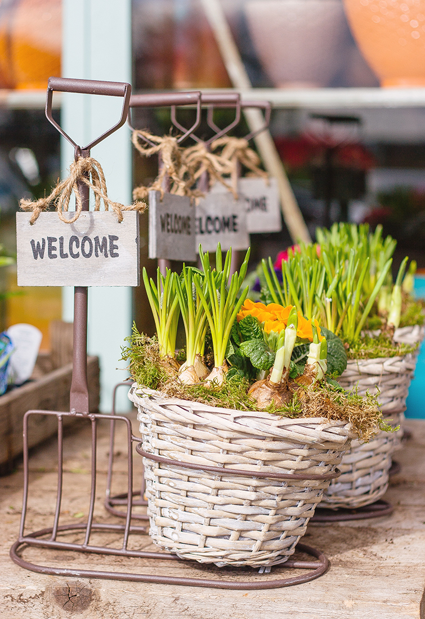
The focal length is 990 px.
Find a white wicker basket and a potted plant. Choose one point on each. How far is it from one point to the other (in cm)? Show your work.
White wicker basket: at (233, 496), depth ≈ 82.5 cm
Potted plant: at (237, 419), depth ≈ 80.0 cm
Offset across the image ≈ 6.7 cm
Depth offset = 82.5 − 80.0 = 2.5 cm
Straight-line distance = √(offset across the image² + depth offset²) = √(6.7² + 2.5²) = 7.2 cm
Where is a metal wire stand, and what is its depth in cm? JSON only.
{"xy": [84, 416], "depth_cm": 89.9}
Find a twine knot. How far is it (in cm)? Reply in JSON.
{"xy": [70, 186], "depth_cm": 87.6}
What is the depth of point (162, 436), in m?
0.837
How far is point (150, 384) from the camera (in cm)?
85.4
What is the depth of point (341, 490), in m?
0.997
